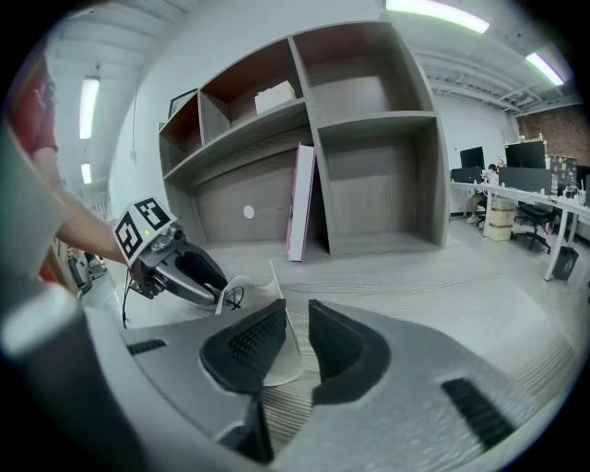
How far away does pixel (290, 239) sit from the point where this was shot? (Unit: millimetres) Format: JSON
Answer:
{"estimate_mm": 284}
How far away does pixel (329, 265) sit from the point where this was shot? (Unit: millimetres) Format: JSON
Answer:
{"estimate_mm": 272}
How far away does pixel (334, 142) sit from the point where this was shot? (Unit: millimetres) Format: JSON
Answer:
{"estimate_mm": 324}
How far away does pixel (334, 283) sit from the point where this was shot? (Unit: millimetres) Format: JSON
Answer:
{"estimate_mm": 216}
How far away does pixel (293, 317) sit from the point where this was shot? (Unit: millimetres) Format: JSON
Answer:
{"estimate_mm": 164}
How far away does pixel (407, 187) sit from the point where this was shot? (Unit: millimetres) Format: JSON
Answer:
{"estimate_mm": 314}
